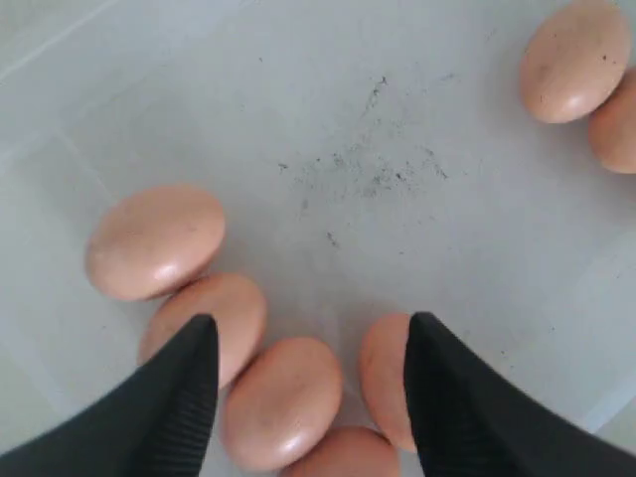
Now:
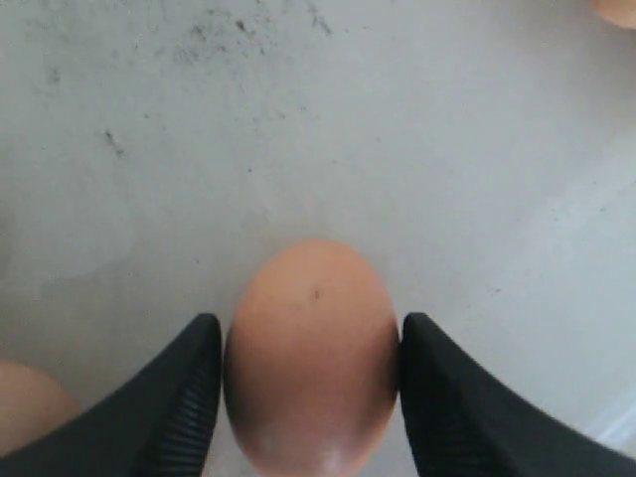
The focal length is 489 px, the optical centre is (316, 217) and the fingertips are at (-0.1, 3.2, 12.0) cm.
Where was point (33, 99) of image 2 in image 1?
[294, 217]
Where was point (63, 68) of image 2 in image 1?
[309, 201]
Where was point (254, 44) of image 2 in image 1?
[405, 185]
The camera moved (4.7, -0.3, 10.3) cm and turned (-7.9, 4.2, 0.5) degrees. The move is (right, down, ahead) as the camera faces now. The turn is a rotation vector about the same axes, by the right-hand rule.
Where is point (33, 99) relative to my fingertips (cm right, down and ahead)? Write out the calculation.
Same point in image 1: (294, 217)
Lens distortion: small
Corrected for the turn = (294, 217) rotated by (7.9, -4.2, -0.5) degrees = (257, 149)
Parallax in x = 257 - 33 = 224 px
Pixels from centre = 257 - 316 = -59 px
Depth = (focal length · move right - pixels from centre · move ahead) / parallax = (489 · 4.7 - (-59) · 10.3) / 224 = (2298.3 - (-607.7)) / 224 = 2906 / 224 = 13.0 cm
Right of the camera = (x - centre x) · depth / focal length = (33 - 316) · 13.0 / 489 = -7.5 cm
Down from the camera = (y - centre y) · depth / focal length = (99 - 217) · 13.0 / 489 = -3.1 cm
Offset = (right, down, depth) - fingertips = (-7.5, -3.1, 13.0) - (-0.1, 3.2, 12.0) = (-7.4, -6.3, 1.0) cm
Between the fingers? no
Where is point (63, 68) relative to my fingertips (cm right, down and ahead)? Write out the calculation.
Same point in image 1: (309, 201)
Lens distortion: small
Corrected for the turn = (309, 201) rotated by (7.9, -4.2, -0.5) degrees = (272, 133)
Parallax in x = 272 - 63 = 209 px
Pixels from centre = 272 - 316 = -44 px
Depth = (focal length · move right - pixels from centre · move ahead) / parallax = (489 · 4.7 - (-44) · 10.3) / 209 = (2298.3 - (-453.2)) / 209 = 2751.5 / 209 = 13.2 cm
Right of the camera = (x - centre x) · depth / focal length = (63 - 316) · 13.2 / 489 = -6.8 cm
Down from the camera = (y - centre y) · depth / focal length = (68 - 217) · 13.2 / 489 = -4.0 cm
Offset = (right, down, depth) - fingertips = (-6.8, -4.0, 13.2) - (-0.1, 3.2, 12.0) = (-6.7, -7.2, 1.2) cm
Between the fingers? no
